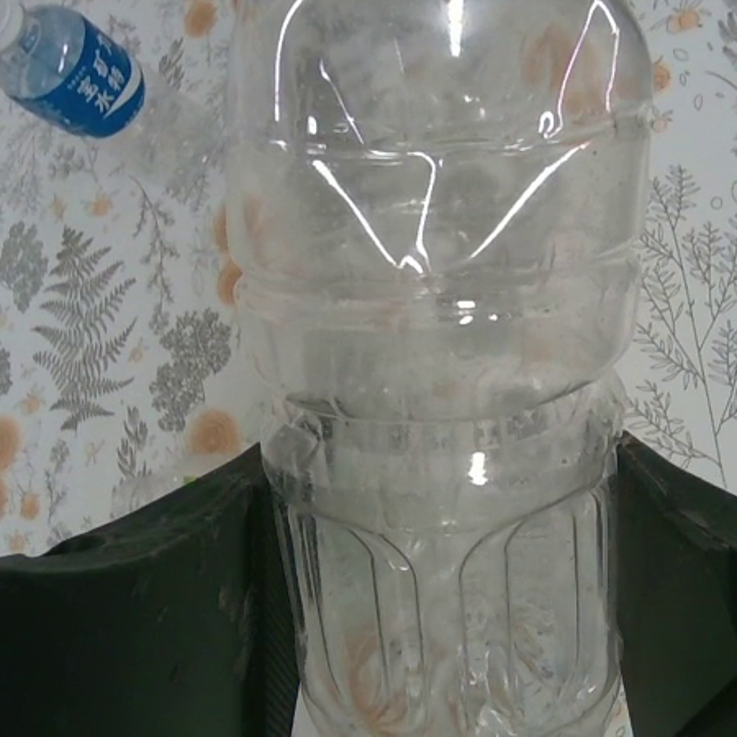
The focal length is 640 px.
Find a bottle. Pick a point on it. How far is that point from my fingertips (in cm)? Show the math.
Where the fingertips would meet: pixel (457, 426), depth: about 14.9 cm
Bottle: pixel (59, 66), depth: about 34.4 cm
Forward = object depth - fingertip depth = 34.4 - 14.9 = 19.5 cm
Right of the fingertips: about -21.4 cm
Down from the fingertips: about -17.0 cm
Straight-line distance = sqrt(forward^2 + right^2 + down^2) = sqrt(19.5^2 + (-21.4)^2 + (-17.0)^2) = 33.6 cm
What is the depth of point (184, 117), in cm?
44.2
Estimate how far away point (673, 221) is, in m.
0.34
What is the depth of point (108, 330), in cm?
45.9
